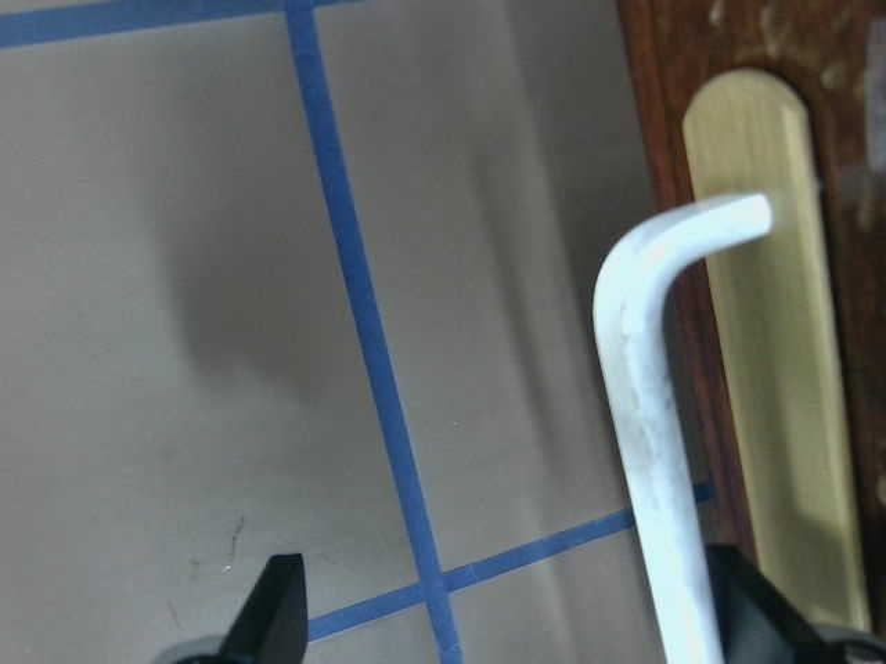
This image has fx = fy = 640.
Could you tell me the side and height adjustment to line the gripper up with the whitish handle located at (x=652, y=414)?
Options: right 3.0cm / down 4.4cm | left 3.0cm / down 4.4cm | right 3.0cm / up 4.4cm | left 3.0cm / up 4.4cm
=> right 3.0cm / up 4.4cm
